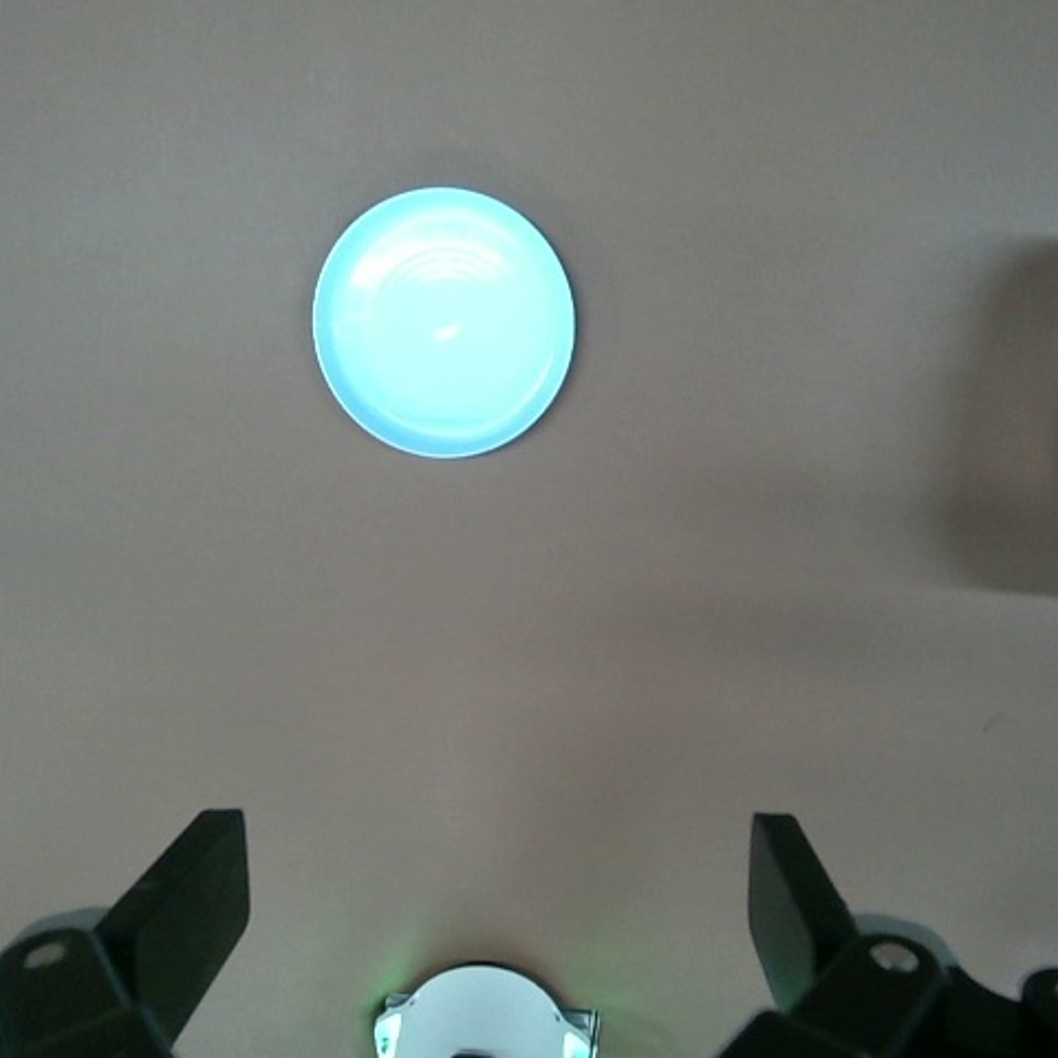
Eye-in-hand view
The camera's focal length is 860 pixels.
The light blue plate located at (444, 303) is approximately 18.5 cm in width.
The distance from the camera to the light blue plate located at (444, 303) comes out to 61.0 cm.
